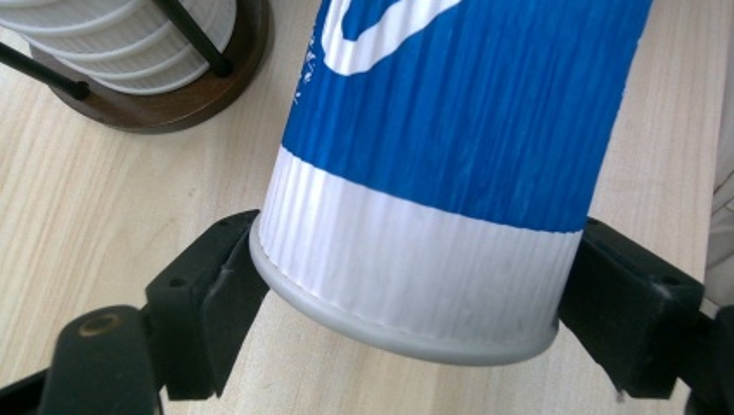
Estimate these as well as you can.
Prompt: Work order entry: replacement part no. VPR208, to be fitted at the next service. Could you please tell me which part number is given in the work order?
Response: Part no. VPR208

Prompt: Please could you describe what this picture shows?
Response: A black gripper is around a blue and white ribbed container above a light wood-grain surface, with a round holder of white ribbed items at the top left.

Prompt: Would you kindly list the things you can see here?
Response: I can see a blue and white ribbed container, black gripper jaws, white ribbed items in a holder with a dark wooden base, and a light wood-grain surface.

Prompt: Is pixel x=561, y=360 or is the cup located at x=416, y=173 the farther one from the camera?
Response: Pixel x=561, y=360 is more distant.

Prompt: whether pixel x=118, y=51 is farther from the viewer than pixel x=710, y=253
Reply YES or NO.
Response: NO.

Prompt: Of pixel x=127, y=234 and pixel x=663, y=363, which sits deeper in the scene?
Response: Pixel x=127, y=234, I'd say.

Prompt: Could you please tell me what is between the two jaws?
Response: A blue and white ribbed, cup-like container is between the two jaws.

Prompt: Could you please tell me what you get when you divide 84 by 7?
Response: 84 divided by 7 is 12.

